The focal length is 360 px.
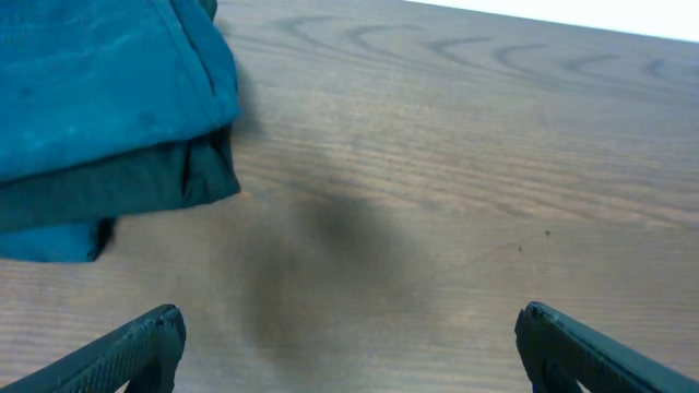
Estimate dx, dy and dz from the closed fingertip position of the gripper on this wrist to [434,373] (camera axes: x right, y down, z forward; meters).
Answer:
(0.064, 0.102, 0.176)

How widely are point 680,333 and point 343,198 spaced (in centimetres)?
32.8

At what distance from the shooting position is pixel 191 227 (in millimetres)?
302

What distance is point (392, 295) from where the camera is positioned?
29.7 centimetres

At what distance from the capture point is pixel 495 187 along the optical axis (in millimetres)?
369

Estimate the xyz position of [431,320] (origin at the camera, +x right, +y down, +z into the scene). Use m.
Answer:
(0.065, 0.102, 0.291)

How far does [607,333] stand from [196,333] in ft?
1.12

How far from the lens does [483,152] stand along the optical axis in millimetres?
391

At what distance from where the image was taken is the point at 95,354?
0.213 feet

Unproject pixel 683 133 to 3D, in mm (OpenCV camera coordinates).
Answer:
(429, -82, 456)

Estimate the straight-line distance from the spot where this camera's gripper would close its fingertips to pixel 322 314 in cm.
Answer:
19.7

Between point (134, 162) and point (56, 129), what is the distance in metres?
0.05

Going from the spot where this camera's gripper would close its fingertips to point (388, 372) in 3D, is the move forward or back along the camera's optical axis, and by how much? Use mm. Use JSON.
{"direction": "forward", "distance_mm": 172}

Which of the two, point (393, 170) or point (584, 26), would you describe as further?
point (584, 26)

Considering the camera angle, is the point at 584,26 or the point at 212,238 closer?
the point at 212,238

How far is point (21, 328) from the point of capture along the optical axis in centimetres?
24.8

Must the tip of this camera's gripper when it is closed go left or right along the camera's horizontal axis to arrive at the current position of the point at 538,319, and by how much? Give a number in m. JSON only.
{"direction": "right", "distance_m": 0.046}

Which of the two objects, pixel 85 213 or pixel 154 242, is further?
pixel 154 242

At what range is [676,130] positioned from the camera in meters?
0.46

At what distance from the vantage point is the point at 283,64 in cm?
41.5

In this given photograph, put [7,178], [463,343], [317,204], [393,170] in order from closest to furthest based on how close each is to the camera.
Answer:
[7,178] < [463,343] < [317,204] < [393,170]

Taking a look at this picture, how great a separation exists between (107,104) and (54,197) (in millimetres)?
74

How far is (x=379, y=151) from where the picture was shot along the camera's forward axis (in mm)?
371

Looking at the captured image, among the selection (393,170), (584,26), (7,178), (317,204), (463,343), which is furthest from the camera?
(584,26)

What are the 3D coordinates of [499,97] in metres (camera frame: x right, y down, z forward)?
(0.183, -0.123, 0.440)

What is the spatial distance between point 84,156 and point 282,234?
151mm

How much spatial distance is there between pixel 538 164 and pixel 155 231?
0.39 metres
